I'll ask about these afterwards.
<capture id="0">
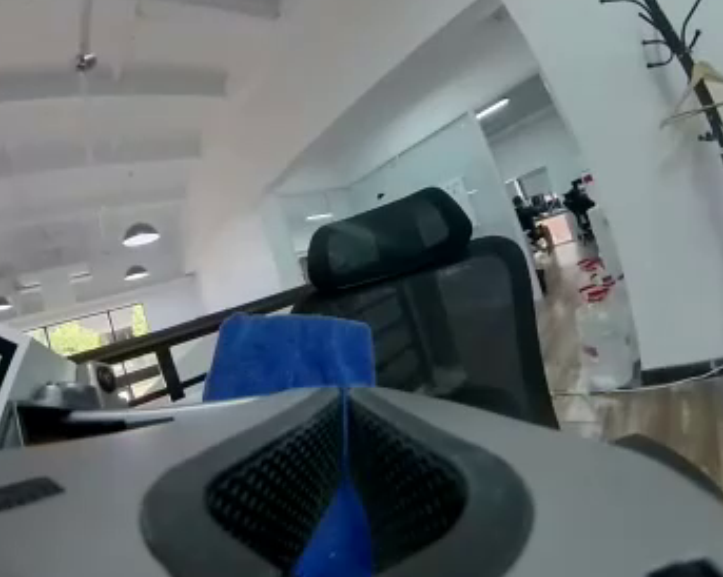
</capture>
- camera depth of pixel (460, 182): 3.67m.
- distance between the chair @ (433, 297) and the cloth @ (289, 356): 0.54m.
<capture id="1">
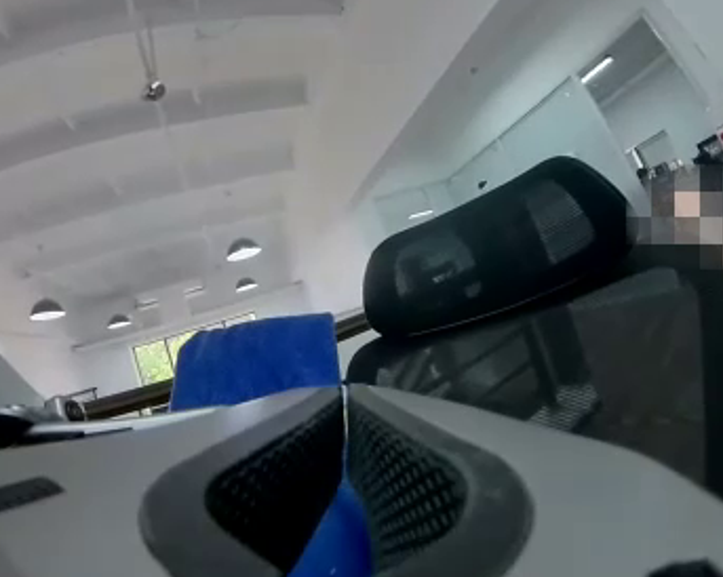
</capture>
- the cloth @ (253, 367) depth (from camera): 0.17m.
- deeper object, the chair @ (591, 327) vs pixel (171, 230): Pixel (171, 230).
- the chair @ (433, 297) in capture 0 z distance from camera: 0.67m.
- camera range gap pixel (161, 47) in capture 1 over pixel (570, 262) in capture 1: 1.69m.
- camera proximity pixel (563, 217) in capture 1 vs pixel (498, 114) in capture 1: Pixel (563, 217) in capture 1.
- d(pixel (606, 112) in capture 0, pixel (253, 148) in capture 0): 3.24m.
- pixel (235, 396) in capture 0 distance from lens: 0.16m.
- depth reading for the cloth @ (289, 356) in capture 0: 0.17m.
